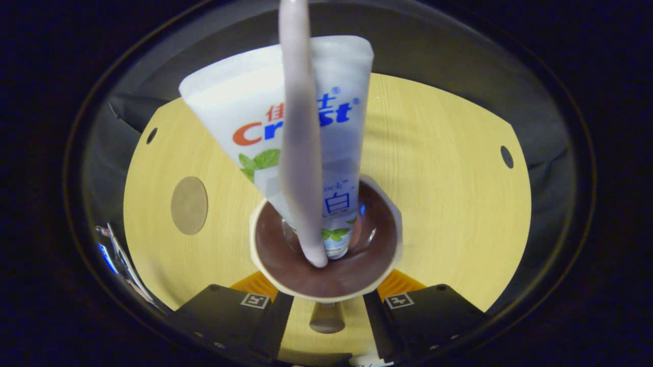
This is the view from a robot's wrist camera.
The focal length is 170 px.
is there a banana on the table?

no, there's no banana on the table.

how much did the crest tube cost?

can't tell from the photo

Estimate how far from the lens the light wood-grain desktop located at 449,204 is. Answer in a sentence.

It's roughly 171 millimeters from the lens.

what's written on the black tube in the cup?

the tube is mostly white, not black, and it says crest

